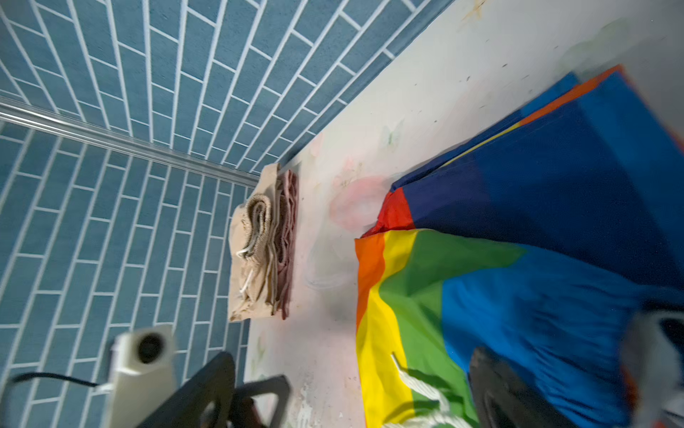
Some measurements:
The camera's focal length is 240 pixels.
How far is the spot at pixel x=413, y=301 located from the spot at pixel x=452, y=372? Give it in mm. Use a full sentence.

The distance of the spot at pixel x=413, y=301 from the spot at pixel x=452, y=372 is about 48 millimeters.

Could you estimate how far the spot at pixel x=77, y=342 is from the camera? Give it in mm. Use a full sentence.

The spot at pixel x=77, y=342 is at a depth of 503 millimeters.

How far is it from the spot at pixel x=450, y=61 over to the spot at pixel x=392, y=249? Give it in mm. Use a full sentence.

The Euclidean distance from the spot at pixel x=450, y=61 to the spot at pixel x=392, y=249 measures 212 millimeters.

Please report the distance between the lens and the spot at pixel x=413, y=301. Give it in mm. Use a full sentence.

From where the picture was taken, the spot at pixel x=413, y=301 is about 175 millimeters away.

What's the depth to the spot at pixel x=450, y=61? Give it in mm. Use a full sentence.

Along the camera's viewing axis, the spot at pixel x=450, y=61 is 273 millimeters out.

